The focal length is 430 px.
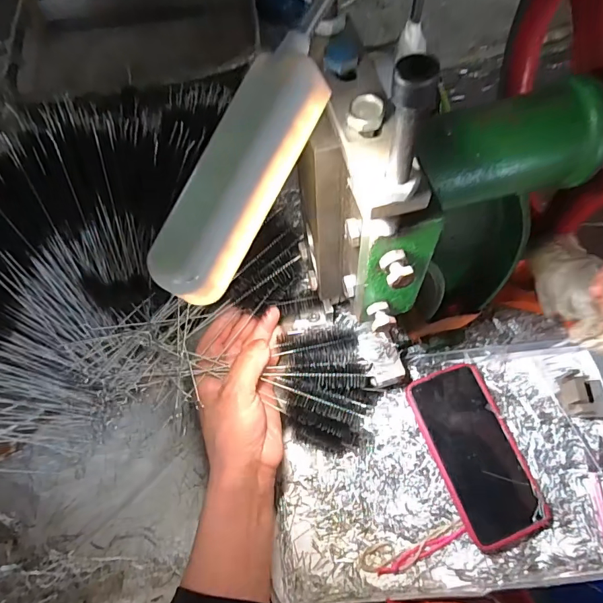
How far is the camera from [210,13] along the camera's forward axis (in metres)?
0.774

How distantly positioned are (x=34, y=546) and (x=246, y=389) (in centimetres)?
28.1

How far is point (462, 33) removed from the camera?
0.702 metres

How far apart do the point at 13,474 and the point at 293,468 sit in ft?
0.956

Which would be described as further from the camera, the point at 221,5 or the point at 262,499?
the point at 221,5

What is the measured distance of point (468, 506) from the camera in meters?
0.363

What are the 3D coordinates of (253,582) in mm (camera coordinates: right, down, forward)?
(-36, 209, 291)

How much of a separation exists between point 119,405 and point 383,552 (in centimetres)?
30.5

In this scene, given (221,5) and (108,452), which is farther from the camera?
(221,5)

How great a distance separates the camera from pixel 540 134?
25.7 centimetres

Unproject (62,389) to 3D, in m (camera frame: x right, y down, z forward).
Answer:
(-0.251, 0.096, 0.438)

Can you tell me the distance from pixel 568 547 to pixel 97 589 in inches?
17.04

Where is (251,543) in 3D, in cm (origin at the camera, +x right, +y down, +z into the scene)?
(-3.7, 18.2, 29.6)

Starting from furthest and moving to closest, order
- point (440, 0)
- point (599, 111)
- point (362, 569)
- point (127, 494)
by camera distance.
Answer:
point (440, 0) → point (127, 494) → point (362, 569) → point (599, 111)

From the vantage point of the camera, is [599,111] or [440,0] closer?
[599,111]

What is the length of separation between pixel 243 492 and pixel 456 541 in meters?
0.214

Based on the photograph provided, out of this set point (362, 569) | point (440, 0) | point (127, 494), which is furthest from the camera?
point (440, 0)

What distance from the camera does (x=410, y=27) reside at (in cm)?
25.5

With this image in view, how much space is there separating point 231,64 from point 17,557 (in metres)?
0.640

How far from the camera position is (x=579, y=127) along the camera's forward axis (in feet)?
0.848

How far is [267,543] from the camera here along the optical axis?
1.006ft

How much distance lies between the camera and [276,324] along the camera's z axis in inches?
14.65

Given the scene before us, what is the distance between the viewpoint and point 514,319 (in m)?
0.478
